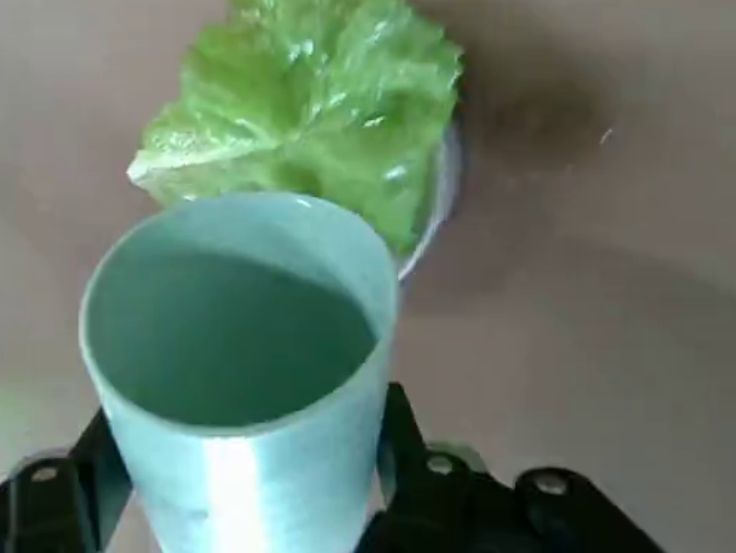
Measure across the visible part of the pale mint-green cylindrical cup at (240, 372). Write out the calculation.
Physical size ≈ 5.6 cm
Endpoints: (89, 372), (387, 372)
Size in the image = 387 - 89 = 298 px
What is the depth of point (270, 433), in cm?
9.4
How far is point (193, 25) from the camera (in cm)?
33.0
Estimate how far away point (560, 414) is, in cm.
23.4
